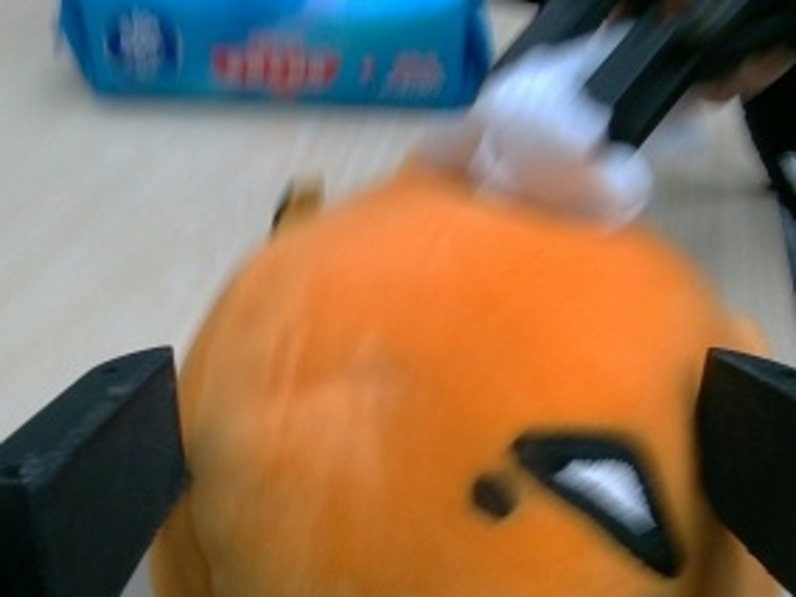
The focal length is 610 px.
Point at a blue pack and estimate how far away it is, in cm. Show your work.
Position in the image: (371, 51)
Edge pixels: (74, 53), (489, 53)
Size in the image = 489 − 74 = 415 px
Real size ≈ 20.2 cm
Distance from the camera = focal length × real size ÷ size in the image = 610 × 20.2 ÷ 415 = 29.7 cm
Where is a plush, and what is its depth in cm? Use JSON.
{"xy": [531, 399], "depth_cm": 8.9}
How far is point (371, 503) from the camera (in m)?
0.093
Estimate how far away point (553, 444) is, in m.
0.086
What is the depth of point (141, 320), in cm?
21.5
